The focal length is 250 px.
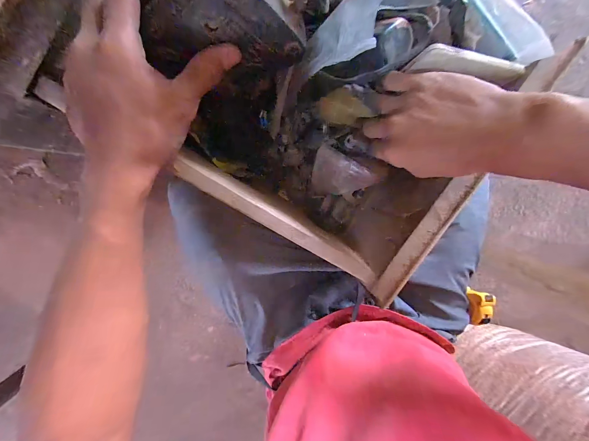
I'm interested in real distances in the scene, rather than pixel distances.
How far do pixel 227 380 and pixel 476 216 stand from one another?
2.679 ft

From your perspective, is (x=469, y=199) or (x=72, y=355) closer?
(x=72, y=355)

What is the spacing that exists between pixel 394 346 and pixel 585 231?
81.0 centimetres

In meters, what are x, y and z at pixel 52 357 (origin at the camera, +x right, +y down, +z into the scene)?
(-0.175, 0.099, 0.183)

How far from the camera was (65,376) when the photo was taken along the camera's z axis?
0.607ft

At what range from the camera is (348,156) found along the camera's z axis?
1.125 feet

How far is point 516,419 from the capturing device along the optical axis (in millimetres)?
538

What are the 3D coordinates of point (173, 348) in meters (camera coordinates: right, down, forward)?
(-0.366, 0.386, 0.763)

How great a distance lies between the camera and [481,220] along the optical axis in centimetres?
39.8

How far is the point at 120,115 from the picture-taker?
0.180m

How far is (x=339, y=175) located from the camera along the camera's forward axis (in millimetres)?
354

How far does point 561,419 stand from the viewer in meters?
0.474

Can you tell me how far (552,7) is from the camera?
0.684 metres

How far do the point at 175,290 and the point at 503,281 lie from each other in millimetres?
1073

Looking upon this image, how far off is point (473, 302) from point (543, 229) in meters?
0.553

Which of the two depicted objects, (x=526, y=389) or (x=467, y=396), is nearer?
(x=467, y=396)

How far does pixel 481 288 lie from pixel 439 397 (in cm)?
69.2

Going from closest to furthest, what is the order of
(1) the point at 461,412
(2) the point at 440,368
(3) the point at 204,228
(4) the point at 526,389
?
(1) the point at 461,412, (2) the point at 440,368, (3) the point at 204,228, (4) the point at 526,389

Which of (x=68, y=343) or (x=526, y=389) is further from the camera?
(x=526, y=389)

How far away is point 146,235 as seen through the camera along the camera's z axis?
2.266ft

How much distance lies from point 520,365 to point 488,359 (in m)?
0.062

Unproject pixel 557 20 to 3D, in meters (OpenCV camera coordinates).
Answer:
(0.684, -0.521, 0.659)

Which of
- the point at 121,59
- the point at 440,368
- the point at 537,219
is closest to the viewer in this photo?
the point at 121,59
